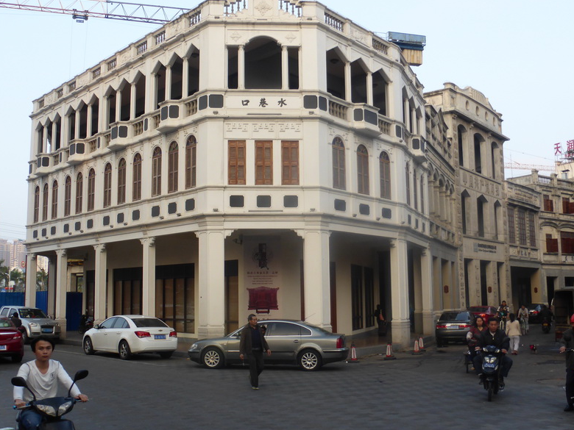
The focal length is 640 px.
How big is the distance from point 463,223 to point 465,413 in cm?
3495

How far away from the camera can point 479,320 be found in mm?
16874

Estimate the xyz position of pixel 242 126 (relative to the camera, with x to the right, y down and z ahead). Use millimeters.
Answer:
(-1695, -3384, 24277)

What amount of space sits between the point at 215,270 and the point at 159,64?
9.85 meters

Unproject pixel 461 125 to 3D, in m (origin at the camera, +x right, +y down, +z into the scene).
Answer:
(12.09, -6.25, 45.05)

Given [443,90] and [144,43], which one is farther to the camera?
[443,90]

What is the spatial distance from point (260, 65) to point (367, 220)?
8577 mm

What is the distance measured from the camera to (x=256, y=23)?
24.6 m

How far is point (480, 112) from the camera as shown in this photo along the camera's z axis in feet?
157

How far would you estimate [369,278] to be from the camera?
110 feet

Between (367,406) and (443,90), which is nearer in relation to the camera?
(367,406)

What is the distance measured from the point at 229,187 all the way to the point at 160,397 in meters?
12.3

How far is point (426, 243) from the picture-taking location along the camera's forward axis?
31832 millimetres

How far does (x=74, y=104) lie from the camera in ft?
109

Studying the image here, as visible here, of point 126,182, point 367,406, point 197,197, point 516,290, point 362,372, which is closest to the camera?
point 367,406

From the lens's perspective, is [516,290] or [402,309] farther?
[516,290]

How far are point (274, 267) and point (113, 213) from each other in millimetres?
8185

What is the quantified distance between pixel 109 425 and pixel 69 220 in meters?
24.9

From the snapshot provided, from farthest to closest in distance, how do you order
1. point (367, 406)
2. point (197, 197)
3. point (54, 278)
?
1. point (54, 278)
2. point (197, 197)
3. point (367, 406)

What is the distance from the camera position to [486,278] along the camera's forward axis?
47928 mm

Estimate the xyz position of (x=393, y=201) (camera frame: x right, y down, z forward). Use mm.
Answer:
(4496, -565, 27358)

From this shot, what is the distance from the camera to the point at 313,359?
18259mm

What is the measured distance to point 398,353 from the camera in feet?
79.1
